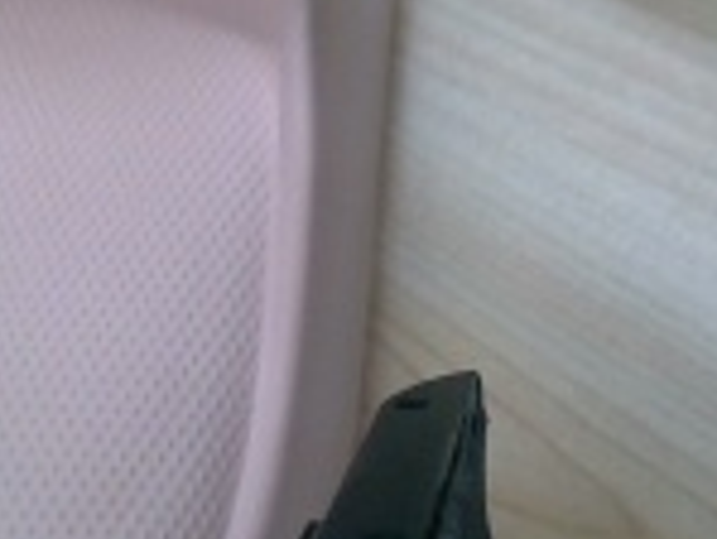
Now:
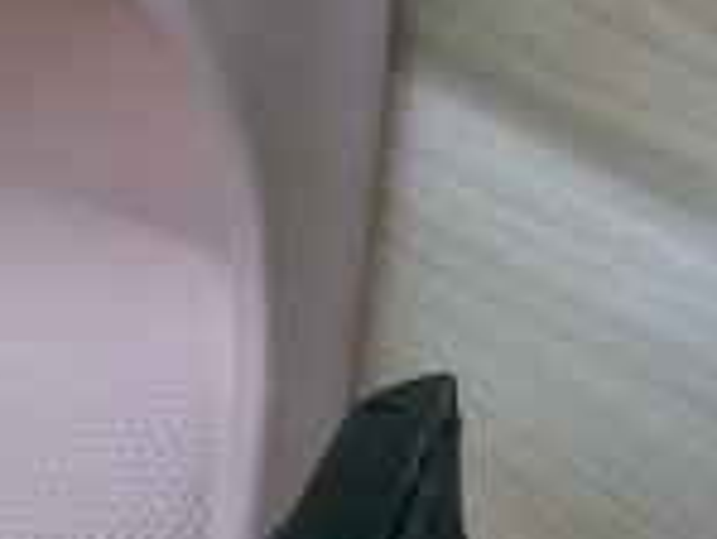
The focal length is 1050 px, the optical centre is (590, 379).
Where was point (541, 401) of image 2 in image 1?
[554, 200]
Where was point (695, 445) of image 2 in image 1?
[696, 239]
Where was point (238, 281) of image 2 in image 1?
[280, 65]
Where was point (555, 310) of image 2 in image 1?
[565, 119]
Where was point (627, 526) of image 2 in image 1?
[636, 311]
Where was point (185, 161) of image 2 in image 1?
out of view
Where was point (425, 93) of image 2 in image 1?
out of view
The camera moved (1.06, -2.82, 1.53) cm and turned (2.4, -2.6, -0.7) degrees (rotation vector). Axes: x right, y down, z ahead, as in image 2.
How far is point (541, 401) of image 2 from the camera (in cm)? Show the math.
Match in image 1: (554, 200)
Lens distortion: small
With the camera's turn undone = (554, 200) rotated by (-2.4, 2.6, 0.7) degrees = (604, 245)
Parallax in y = 245 - 401 = -156 px
Pixels from centre = 245 - 379 = -134 px
Depth = (focal length * move down - pixels from centre * move ahead) / parallax = (1050 * (-2.82) - (-134) * 1.53) / (-156) = (-2961 - (-205.02)) / (-156) = -2755.98 / (-156) = 17.7 cm
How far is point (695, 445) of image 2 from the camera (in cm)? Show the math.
Match in image 1: (696, 239)
Lens distortion: small
With the camera's turn undone = (696, 239) rotated by (-2.4, 2.6, 0.7) degrees = (745, 284)
Parallax in y = 284 - 445 = -161 px
Pixels from centre = 284 - 379 = -95 px
Depth = (focal length * move down - pixels from centre * move ahead) / parallax = (1050 * (-2.82) - (-95) * 1.53) / (-161) = (-2961 - (-145.35)) / (-161) = -2815.65 / (-161) = 17.5 cm
